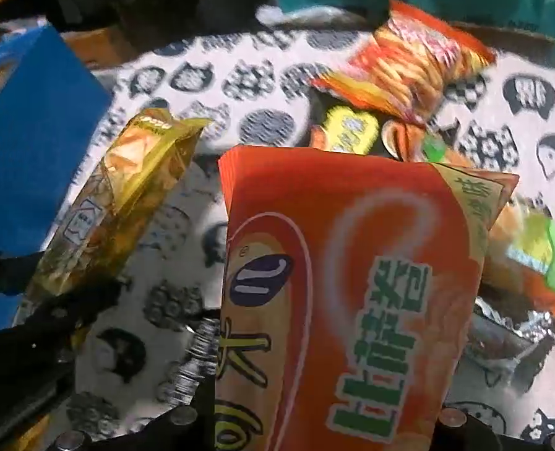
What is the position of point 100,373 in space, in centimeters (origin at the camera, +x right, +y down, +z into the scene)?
(-11.6, 9.2, 21.3)

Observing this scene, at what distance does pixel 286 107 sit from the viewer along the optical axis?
0.870 feet

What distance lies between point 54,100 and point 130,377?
0.226 metres

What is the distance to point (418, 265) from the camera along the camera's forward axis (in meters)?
0.074

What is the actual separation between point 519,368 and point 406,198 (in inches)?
6.06

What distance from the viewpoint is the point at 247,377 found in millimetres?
74

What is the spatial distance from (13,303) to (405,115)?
1.046 feet

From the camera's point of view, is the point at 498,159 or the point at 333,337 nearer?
the point at 333,337

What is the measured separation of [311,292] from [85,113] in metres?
0.314

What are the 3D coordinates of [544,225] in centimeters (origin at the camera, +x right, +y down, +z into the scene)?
(10.9, -0.2, 12.9)

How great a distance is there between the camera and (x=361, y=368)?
0.070m

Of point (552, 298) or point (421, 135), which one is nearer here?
point (552, 298)

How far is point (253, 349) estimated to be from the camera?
7.5cm

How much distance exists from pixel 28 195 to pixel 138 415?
0.191 m

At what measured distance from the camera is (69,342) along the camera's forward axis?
13.9cm

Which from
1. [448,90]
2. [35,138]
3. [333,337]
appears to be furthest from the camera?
[35,138]

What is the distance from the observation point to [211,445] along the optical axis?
0.250 ft

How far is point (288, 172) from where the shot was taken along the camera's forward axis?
8.9 cm

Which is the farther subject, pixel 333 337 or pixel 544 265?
pixel 544 265

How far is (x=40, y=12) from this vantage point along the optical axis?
0.808 metres

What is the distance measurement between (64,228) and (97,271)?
2.9cm

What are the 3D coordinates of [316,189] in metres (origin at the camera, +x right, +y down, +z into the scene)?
(0.009, -0.008, 0.085)

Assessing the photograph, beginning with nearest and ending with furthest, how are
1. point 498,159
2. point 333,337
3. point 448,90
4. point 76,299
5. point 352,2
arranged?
point 333,337, point 76,299, point 498,159, point 448,90, point 352,2
